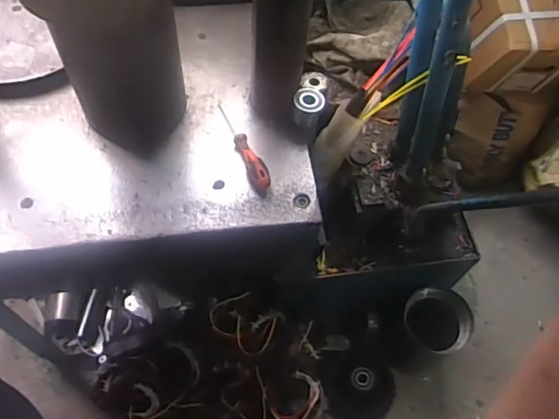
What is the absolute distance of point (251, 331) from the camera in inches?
34.10

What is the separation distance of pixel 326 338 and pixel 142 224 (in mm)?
489

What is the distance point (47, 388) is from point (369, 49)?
817 mm

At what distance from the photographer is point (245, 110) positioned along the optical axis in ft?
2.30

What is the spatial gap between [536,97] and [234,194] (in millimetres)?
734

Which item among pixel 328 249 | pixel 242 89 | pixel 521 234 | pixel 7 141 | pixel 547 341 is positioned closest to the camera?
pixel 547 341

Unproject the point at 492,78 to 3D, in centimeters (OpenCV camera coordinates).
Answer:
(41.4, -24.9, 101.6)

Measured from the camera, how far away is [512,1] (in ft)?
3.21

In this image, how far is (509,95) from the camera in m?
1.10

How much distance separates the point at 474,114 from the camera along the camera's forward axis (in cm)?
110.0

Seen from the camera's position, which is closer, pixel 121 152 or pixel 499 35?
pixel 121 152

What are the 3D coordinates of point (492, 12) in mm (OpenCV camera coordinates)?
(399, -365, 994)

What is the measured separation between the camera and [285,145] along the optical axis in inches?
26.61

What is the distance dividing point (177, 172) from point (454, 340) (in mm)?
570

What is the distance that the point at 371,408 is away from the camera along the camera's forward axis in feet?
3.07

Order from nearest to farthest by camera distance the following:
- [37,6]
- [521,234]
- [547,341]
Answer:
[547,341], [37,6], [521,234]

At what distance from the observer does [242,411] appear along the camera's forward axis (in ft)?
2.74

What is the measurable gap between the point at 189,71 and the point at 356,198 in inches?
11.74

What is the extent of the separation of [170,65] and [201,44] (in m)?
0.15

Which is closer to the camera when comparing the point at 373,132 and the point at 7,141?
the point at 7,141

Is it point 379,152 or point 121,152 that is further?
point 379,152

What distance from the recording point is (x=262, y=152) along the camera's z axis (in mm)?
668

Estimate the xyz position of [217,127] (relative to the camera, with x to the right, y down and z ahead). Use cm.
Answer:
(-8.2, -10.5, 68.0)
